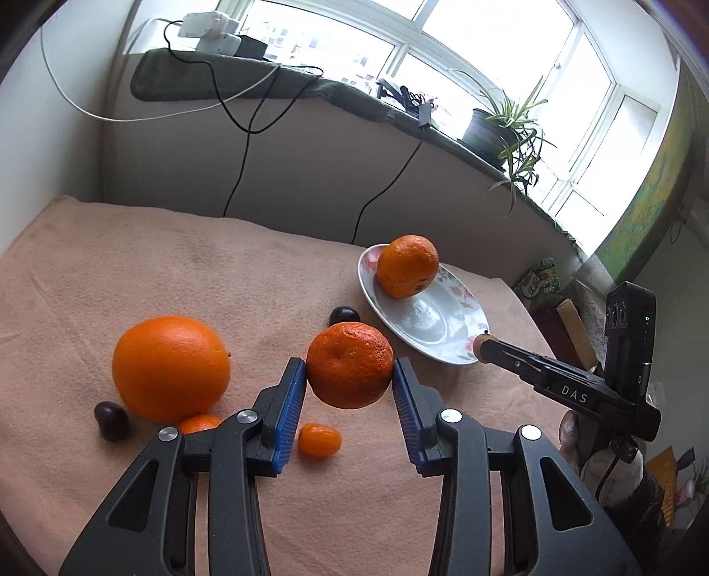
| required jaw opening for the tangerine near 407,265 (centimeters) | 7 |
| spatial distance the big orange near 171,363 to the tangerine near 407,265 (centimeters) | 23 |
| distant one of the tangerine near 407,265, the big orange near 171,363 | tangerine |
